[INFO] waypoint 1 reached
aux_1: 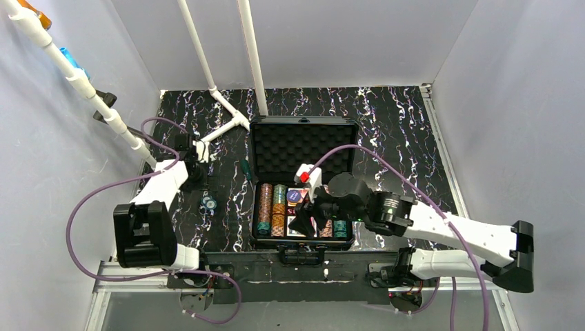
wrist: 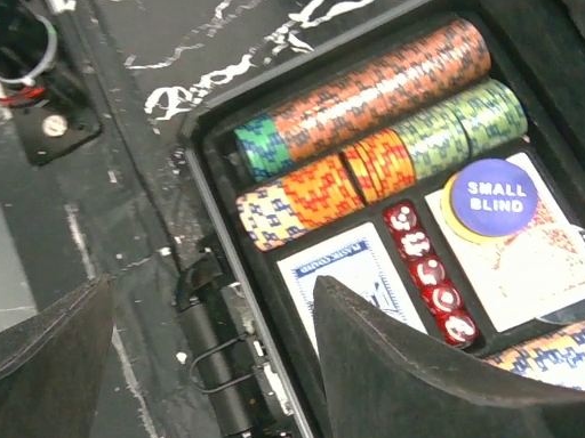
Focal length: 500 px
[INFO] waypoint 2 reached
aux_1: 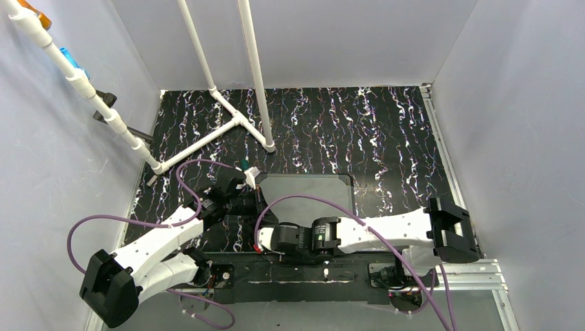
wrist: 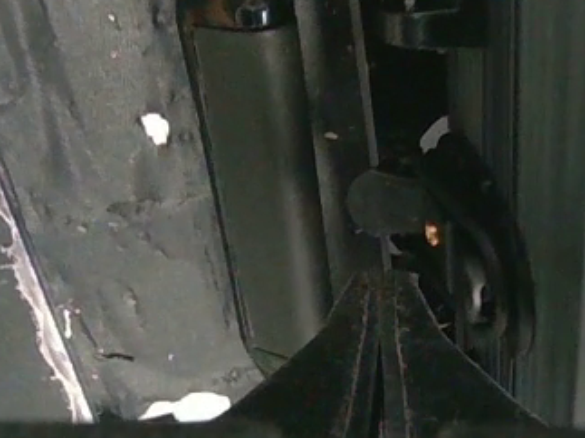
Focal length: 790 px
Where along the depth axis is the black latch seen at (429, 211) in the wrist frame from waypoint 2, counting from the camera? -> 6.6 inches
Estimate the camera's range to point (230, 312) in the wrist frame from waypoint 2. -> 8.8 inches
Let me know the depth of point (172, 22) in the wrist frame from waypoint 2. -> 7.1 inches
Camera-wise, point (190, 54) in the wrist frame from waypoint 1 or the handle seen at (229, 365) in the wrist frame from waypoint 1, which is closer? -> the handle seen at (229, 365) in the wrist frame from waypoint 1
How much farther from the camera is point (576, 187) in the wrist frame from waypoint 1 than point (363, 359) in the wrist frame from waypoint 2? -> 8.2 inches
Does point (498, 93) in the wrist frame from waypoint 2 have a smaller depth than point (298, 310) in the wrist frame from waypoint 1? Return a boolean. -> true
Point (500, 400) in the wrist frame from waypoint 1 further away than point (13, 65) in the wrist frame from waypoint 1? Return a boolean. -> false
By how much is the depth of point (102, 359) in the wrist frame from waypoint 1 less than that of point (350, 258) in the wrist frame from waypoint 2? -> 2.7 inches
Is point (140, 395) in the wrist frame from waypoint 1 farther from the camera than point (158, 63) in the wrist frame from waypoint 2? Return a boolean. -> true
